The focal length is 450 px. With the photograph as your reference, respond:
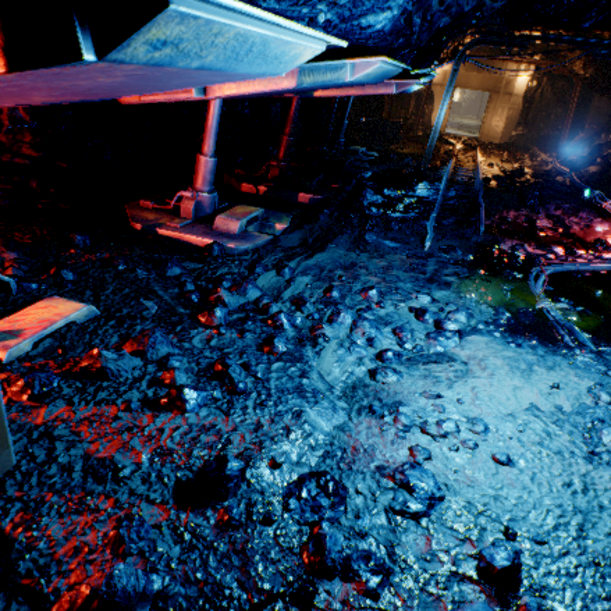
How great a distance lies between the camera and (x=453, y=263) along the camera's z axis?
20.7 feet

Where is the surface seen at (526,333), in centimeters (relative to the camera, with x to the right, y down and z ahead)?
(232, 30, 459)

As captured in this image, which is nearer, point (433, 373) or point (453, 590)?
point (453, 590)

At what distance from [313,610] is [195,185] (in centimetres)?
527

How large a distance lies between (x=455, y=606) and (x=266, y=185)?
7.33 m

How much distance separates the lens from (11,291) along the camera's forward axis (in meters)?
3.63

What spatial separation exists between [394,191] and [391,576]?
29.8ft

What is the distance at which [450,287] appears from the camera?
5438 millimetres

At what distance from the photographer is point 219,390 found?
2.96 metres

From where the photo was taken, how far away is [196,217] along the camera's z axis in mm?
6151

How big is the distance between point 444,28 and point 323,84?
2.66 metres

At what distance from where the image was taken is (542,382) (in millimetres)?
3674

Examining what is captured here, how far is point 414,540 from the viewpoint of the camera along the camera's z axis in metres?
2.21

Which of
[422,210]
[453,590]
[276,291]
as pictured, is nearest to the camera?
[453,590]

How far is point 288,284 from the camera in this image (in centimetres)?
493

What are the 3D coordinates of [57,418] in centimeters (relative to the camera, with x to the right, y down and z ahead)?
(-140, 65, 255)

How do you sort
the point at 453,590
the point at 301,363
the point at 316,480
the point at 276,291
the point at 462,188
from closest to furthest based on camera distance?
1. the point at 453,590
2. the point at 316,480
3. the point at 301,363
4. the point at 276,291
5. the point at 462,188

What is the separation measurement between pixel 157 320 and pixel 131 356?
624 mm

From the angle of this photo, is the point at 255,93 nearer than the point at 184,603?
No

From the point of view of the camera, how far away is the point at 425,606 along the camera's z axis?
1.92 m

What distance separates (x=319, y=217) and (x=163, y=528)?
5.85 m

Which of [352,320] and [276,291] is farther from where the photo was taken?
[276,291]

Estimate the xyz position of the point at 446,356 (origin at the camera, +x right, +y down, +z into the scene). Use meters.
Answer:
(1.27, 0.47, 3.97)
